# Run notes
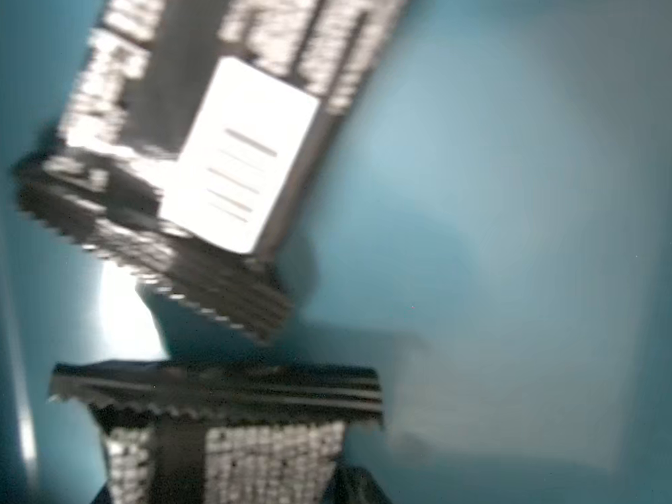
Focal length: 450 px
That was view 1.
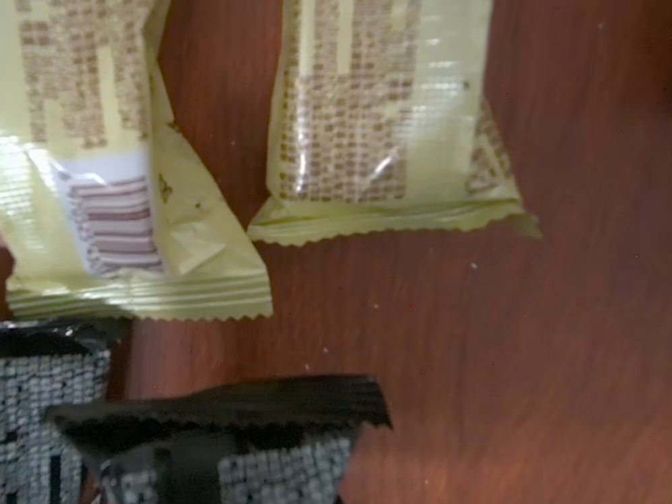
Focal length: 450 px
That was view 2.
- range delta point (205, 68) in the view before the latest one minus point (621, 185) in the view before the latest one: -27 mm
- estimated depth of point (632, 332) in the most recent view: 125 mm
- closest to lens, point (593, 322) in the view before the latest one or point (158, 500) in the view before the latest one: Point (158, 500) in the view before the latest one
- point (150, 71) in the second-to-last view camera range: 67 mm
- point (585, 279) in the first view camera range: 99 mm
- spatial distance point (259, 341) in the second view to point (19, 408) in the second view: 51 mm
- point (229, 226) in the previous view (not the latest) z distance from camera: 76 mm
